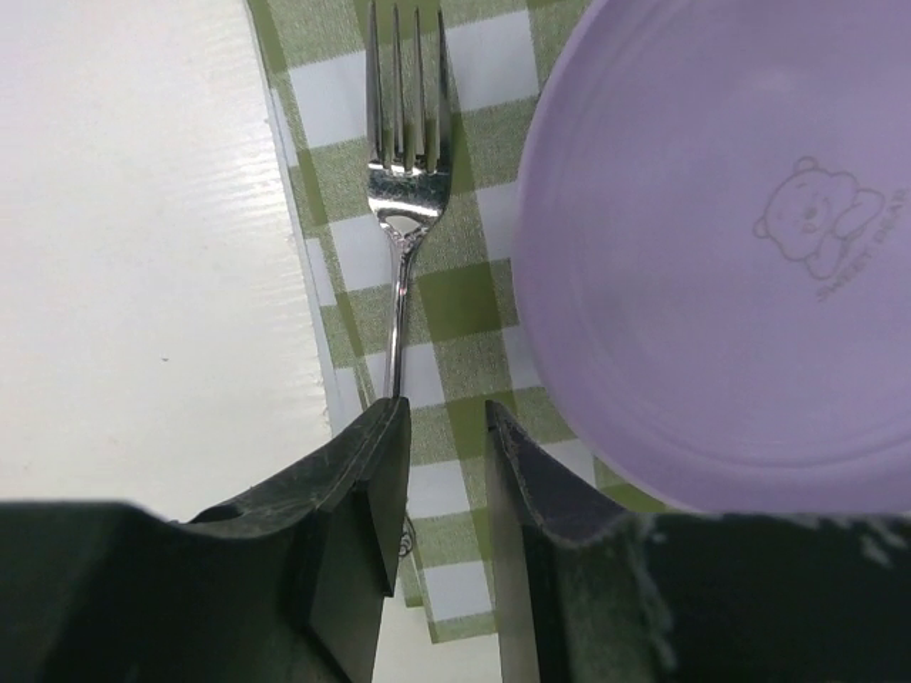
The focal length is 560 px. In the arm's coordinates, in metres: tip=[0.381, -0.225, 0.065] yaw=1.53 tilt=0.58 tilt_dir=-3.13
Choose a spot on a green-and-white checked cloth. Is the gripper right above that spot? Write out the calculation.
Green-and-white checked cloth: at (466, 355)
Spot straight below the gripper: (455, 348)
Gap right in the image ≈ 0.004 m
Gap up in the image ≈ -0.003 m
Image right, in the arm's axes = (cos(yaw), sin(yaw)) = (cos(1.53), sin(1.53)) = (0.041, 0.999)
Image up, in the arm's axes = (-sin(yaw), cos(yaw)) = (-0.999, 0.041)
Move = gap right * image right + gap up * image up = 0.004 * (0.041, 0.999) + (-0.003) * (-0.999, 0.041) = (0.003, 0.004) m
New position = tip + move = (0.381, -0.225) + (0.003, 0.004) = (0.384, -0.221) m
Length of the move = sqrt(0.003^2 + 0.004^2) = 0.005 m
Lined up (within 0.02 m)? 0.005 < 0.02, so yes
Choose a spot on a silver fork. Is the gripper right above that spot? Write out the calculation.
Silver fork: at (406, 191)
Spot straight below the gripper: (455, 348)
Gap right in the image ≈ -0.016 m
Gap up in the image ≈ 0.053 m
Image right, in the arm's axes = (cos(yaw), sin(yaw)) = (cos(1.53), sin(1.53)) = (0.041, 0.999)
Image up, in the arm's axes = (-sin(yaw), cos(yaw)) = (-0.999, 0.041)
Move = gap right * image right + gap up * image up = -0.016 * (0.041, 0.999) + 0.053 * (-0.999, 0.041) = (-0.054, -0.014) m
New position = tip + move = (0.381, -0.225) + (-0.054, -0.014) = (0.327, -0.239) m
Length of the move = sqrt((-0.054)^2 + (-0.014)^2) = 0.056 m
Lined up (within 0.02 m)? 0.056 >= 0.02, so no
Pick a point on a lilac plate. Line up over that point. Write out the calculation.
Lilac plate: at (713, 256)
Spot straight below the gripper: (455, 348)
Gap right in the image ≈ 0.085 m
Gap up in the image ≈ 0.034 m
Image right, in the arm's axes = (cos(yaw), sin(yaw)) = (cos(1.53), sin(1.53)) = (0.041, 0.999)
Image up, in the arm's axes = (-sin(yaw), cos(yaw)) = (-0.999, 0.041)
Move = gap right * image right + gap up * image up = 0.085 * (0.041, 0.999) + 0.034 * (-0.999, 0.041) = (-0.030, 0.086) m
New position = tip + move = (0.381, -0.225) + (-0.030, 0.086) = (0.351, -0.139) m
Length of the move = sqrt((-0.030)^2 + 0.086^2) = 0.091 m
Lined up before the move (within 0.02 m)? 0.091 >= 0.02, so no
